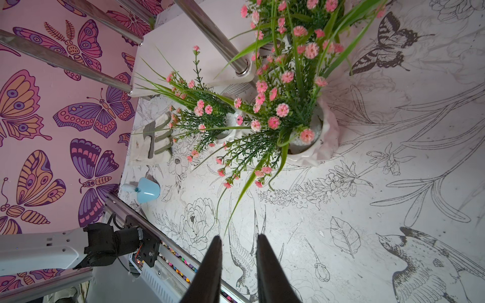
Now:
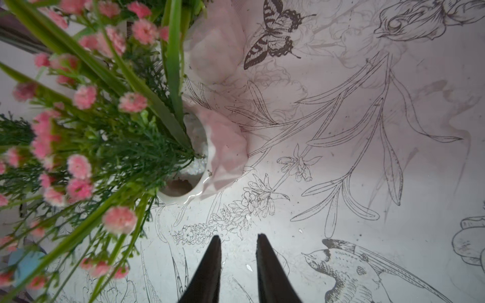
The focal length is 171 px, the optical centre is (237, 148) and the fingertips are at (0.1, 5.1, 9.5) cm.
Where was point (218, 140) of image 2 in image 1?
[330, 121]
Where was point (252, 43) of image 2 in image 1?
[361, 55]
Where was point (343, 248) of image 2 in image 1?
[422, 239]
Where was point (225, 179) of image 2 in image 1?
[323, 154]
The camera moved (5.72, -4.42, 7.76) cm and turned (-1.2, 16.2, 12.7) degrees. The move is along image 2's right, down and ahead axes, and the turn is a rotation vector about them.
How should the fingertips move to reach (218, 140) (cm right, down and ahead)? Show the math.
In image 1: (330, 121)
Lens distortion: small
With the camera's turn undone = (330, 121) rotated by (1.2, -16.2, -12.7) degrees = (267, 107)
Disparity in x = 267 − 218 = 49 px
Pixels from centre = 267 − 237 = 30 px
Depth = (focal length × move right − pixels from centre × move ahead) ÷ disparity = (171 × 5.72 − 30 × 7.76) ÷ 49 = (978.12 − 232.8) ÷ 49 = 745.32 ÷ 49 = 15.2 cm
Right of the camera = (x − centre x) × depth ÷ focal length = (218 − 237) × 15.2 ÷ 171 = -1.7 cm
Down from the camera = (y − centre y) × depth ÷ focal length = (140 − 148) × 15.2 ÷ 171 = -0.7 cm
Offset = (right, down, depth) − fingertips = (-1.7, -0.7, 15.2) − (0.1, 5.1, 9.5) = (-1.8, -5.8, 5.7) cm
Would closing now pinch that exact spot? no
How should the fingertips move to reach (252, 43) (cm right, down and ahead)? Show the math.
In image 1: (361, 55)
Lens distortion: small, but non-square pixels can throw off triangulation
Depth by eye ≈ 21.3 cm
Right of the camera ≈ 1.8 cm
Down from the camera ≈ -12.3 cm
Offset = (right, down, depth) − fingertips = (1.8, -12.3, 21.3) − (0.1, 5.1, 9.5) = (1.7, -17.4, 11.8) cm
Would closing now pinch that exact spot? no
